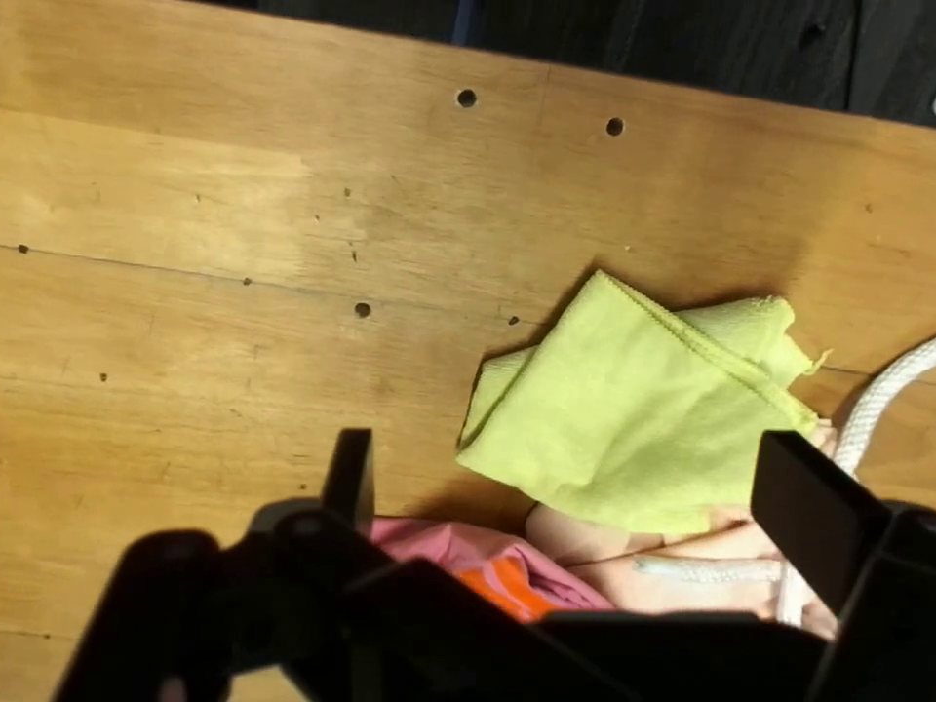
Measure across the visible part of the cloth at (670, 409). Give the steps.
Actual size: about 19.0 cm
Opposite edges: (477, 380), (809, 431)
Apparent size = sqrt((809 - 477)^2 + (431 - 380)^2) = 336 px
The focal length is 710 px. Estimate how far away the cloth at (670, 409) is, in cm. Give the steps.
Depth = focal length * actual size / apparent size = 710 * 19.0 / 336 = 40.1 cm
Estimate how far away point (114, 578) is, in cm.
10.1
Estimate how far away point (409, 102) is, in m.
0.38
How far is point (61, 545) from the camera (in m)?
0.50
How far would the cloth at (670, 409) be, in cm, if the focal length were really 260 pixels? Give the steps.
Depth = focal length * actual size / apparent size = 260 * 19.0 / 336 = 14.7 cm
